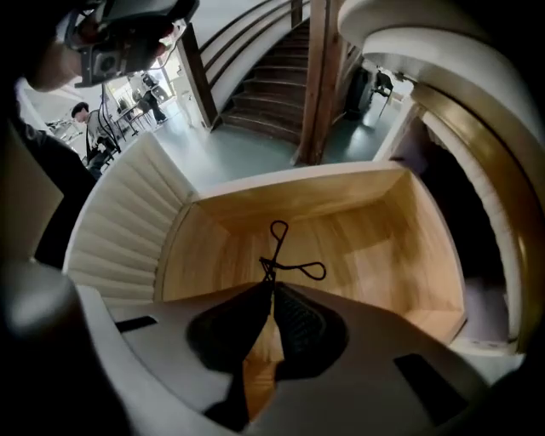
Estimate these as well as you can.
Which is closer to the camera if you compare the spot at pixel 300,229 and the spot at pixel 203,150? spot at pixel 300,229
which of the spot at pixel 214,149 and the spot at pixel 215,295 does the camera see from farther away spot at pixel 214,149
distance camera the spot at pixel 362,112
In mm, please. 1299
